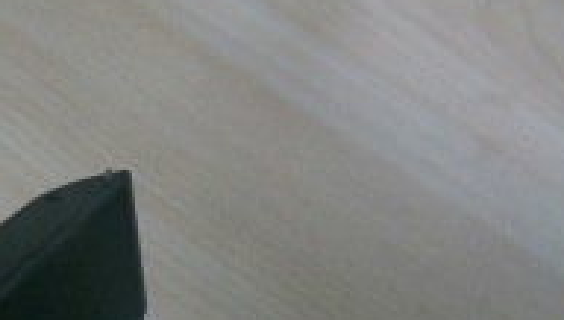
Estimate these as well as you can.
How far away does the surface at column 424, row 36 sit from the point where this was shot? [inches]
It's 7 inches away.
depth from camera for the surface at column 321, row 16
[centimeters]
It's roughly 18 centimeters from the lens.
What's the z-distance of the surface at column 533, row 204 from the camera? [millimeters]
It's roughly 159 millimeters from the lens.
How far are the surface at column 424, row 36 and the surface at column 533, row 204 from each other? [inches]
Close to 2 inches.
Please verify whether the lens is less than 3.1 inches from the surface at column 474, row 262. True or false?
false
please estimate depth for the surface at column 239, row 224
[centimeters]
Its depth is about 16 centimeters.
